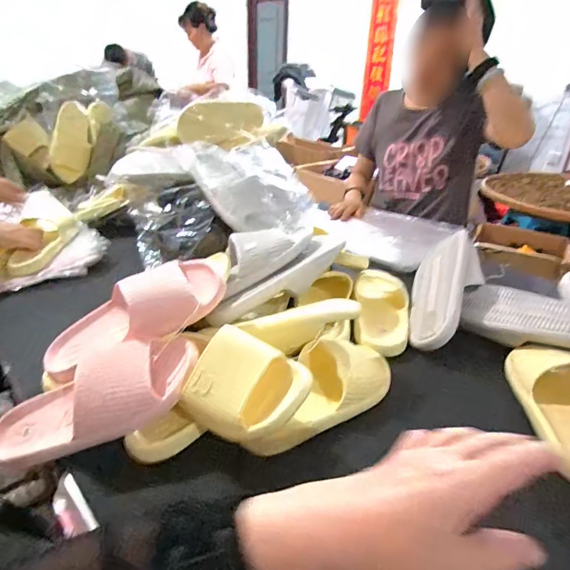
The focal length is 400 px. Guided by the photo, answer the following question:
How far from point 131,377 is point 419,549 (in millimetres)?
347

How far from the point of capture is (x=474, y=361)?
66.8cm

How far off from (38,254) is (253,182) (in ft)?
1.620

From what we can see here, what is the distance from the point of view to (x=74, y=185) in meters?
1.195

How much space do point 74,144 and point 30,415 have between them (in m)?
0.984

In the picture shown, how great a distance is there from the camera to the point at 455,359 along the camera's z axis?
68.1 cm

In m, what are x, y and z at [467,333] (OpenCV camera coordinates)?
(0.308, 0.081, 0.675)

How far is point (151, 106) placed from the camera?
1345 mm

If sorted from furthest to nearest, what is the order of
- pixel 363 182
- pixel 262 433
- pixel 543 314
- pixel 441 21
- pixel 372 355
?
1. pixel 363 182
2. pixel 441 21
3. pixel 543 314
4. pixel 372 355
5. pixel 262 433

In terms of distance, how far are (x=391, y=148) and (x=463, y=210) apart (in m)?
0.302

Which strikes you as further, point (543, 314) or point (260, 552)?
point (543, 314)

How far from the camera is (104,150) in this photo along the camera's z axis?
1.202 meters

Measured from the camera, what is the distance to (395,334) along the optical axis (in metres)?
0.666

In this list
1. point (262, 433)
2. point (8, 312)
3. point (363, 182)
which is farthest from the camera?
point (363, 182)

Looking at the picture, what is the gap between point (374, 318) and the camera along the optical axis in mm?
715

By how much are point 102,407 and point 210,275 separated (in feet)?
0.697

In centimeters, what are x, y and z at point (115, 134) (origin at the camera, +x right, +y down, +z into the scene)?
(-50.4, -44.7, 119.3)

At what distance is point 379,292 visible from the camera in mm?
760

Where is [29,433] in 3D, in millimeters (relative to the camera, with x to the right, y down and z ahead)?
(-312, 181, 488)

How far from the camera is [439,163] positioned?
1.224m

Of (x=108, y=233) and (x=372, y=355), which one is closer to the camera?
(x=372, y=355)

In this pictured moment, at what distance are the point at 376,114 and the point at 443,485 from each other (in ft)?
4.470

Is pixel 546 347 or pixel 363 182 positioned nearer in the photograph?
pixel 546 347
